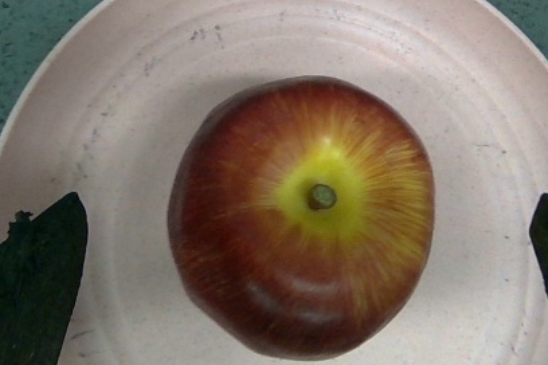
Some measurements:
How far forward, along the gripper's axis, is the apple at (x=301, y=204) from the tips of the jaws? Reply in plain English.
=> The remaining forward travel before the fingers are even with the apple at (x=301, y=204) is 2.6 centimeters.
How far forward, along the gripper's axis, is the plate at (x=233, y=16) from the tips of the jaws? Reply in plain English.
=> The remaining forward travel before the fingers are even with the plate at (x=233, y=16) is 12.3 centimeters.
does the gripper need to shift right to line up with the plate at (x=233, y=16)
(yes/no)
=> no
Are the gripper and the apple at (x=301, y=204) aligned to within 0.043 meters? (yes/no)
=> yes
